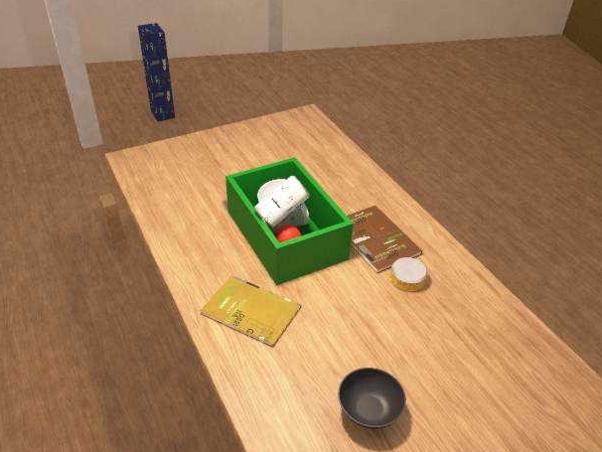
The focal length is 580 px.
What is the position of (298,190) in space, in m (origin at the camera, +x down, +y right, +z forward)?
(-0.083, -0.006, 1.359)

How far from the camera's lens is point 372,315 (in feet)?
4.33

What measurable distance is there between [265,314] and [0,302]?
5.574 feet

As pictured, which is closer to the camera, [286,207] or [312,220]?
[286,207]

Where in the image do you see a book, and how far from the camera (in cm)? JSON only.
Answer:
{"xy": [251, 310], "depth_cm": 130.5}

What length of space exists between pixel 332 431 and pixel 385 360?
204mm

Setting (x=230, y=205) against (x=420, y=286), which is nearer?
(x=420, y=286)

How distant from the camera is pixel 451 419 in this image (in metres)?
1.13

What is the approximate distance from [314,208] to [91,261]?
1.55m

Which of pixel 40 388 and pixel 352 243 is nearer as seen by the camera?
pixel 352 243

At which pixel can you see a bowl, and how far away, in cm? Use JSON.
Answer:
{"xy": [372, 397], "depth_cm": 115.5}

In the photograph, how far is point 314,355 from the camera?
48.51 inches

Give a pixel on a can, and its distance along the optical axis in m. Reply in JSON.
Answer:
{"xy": [282, 202], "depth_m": 1.358}

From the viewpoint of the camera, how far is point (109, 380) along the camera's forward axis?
221.7 centimetres

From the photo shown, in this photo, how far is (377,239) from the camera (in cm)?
148.7

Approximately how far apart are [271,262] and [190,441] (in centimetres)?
101.0

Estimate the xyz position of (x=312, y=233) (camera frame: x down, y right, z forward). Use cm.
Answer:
(1.8, 2.6, 133.9)

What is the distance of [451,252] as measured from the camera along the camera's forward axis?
4.863 feet

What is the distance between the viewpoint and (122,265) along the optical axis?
2676 millimetres

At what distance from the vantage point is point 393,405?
44.58 inches
